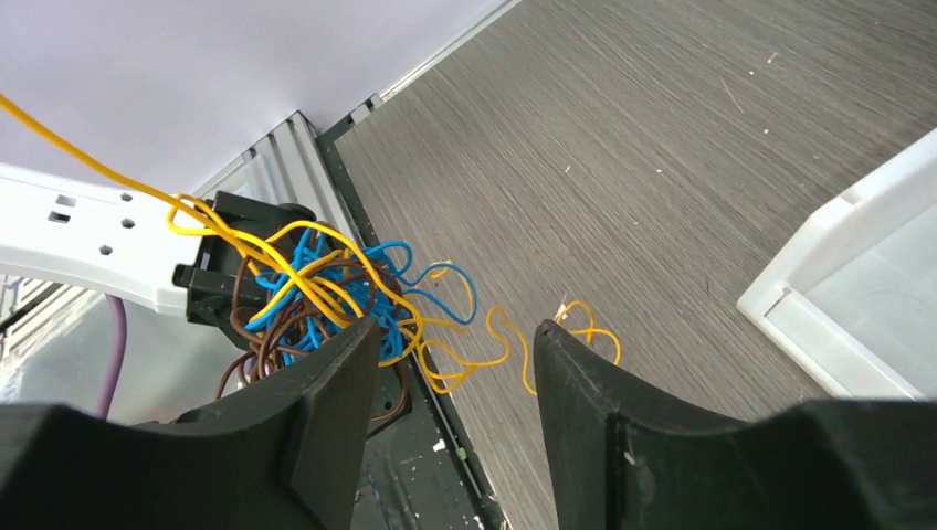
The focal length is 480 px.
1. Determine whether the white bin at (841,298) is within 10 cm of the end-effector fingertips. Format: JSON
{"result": false}
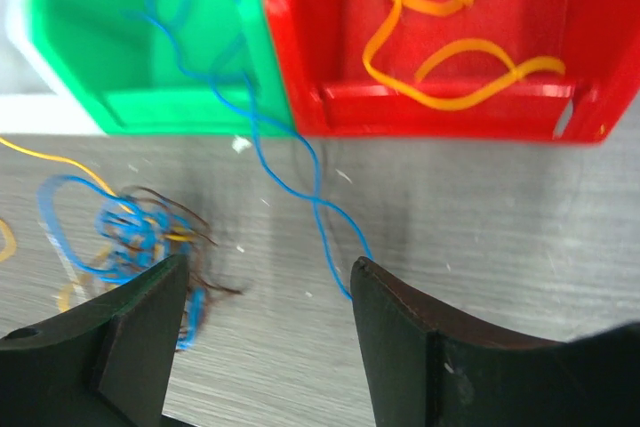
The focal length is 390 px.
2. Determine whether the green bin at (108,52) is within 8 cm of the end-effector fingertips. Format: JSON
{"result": false}
